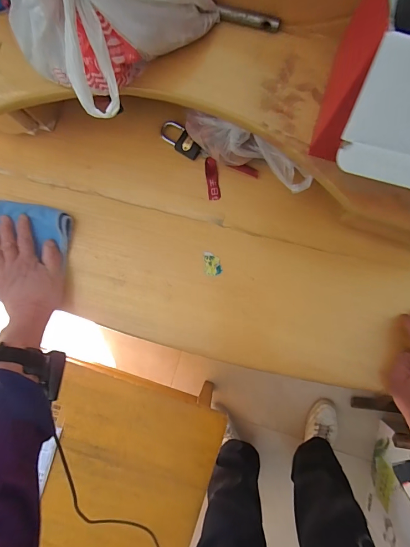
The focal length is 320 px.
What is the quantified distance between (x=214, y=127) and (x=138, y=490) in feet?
2.822

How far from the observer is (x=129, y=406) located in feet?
2.751

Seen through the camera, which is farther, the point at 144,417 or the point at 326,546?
the point at 144,417

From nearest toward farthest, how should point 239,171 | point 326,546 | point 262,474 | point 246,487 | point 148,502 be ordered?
1. point 239,171
2. point 326,546
3. point 148,502
4. point 246,487
5. point 262,474

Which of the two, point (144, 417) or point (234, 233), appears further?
point (144, 417)

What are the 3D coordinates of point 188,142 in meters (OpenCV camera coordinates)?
(-0.025, -0.198, 0.491)

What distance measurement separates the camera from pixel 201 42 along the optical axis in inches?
15.23

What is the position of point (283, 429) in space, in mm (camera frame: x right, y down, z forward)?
(285, 564, 1175)

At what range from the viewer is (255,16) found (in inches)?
14.59

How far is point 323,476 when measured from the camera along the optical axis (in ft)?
2.886

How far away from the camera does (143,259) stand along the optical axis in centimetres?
50.8

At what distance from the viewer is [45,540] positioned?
2.547ft

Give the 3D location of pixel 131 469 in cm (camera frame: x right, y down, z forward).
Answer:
(-18.9, 50.0, 82.8)

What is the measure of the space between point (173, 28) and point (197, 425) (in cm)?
82.4

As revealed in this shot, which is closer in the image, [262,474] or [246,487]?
[246,487]

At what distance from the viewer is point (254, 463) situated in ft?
3.443

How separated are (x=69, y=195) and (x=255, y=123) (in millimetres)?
321

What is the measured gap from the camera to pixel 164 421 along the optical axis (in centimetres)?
84.5

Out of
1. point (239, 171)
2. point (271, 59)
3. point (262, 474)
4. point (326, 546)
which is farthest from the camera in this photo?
point (262, 474)

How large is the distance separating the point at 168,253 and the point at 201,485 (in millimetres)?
653

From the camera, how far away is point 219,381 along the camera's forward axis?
1.209m

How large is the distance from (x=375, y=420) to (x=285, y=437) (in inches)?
12.58

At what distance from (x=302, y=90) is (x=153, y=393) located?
74.8cm
